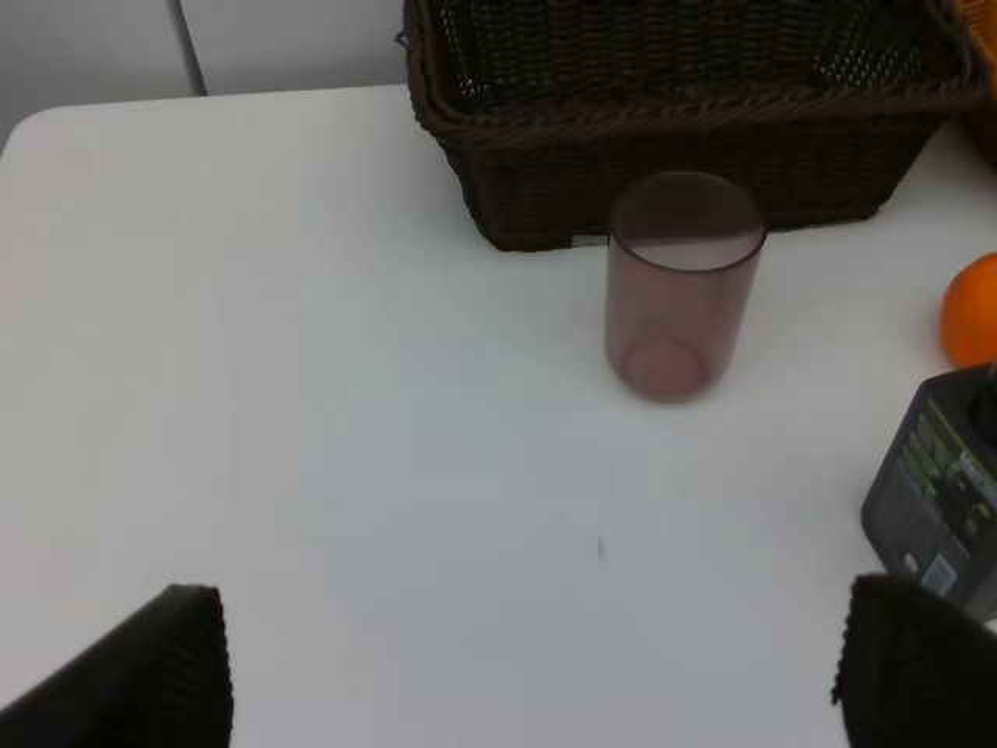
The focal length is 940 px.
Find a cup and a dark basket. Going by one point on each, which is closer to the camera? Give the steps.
Cup: pixel (683, 289), depth ≈ 40.8 cm
Dark basket: pixel (686, 111), depth ≈ 47.1 cm
Depths: 40.8 < 47.1
Answer: cup
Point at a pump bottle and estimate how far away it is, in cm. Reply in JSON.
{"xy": [941, 508], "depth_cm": 36.4}
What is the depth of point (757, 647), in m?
0.396
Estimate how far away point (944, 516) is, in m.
0.363
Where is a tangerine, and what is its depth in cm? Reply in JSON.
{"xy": [972, 307], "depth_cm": 47.2}
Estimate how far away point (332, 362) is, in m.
0.506
